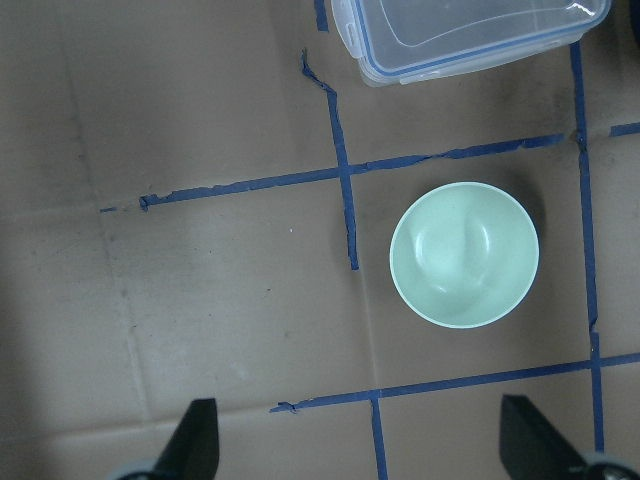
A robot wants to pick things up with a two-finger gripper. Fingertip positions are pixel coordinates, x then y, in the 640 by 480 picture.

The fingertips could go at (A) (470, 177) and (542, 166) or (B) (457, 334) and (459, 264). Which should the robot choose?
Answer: B

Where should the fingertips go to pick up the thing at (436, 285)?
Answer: [[411, 317], [443, 269]]

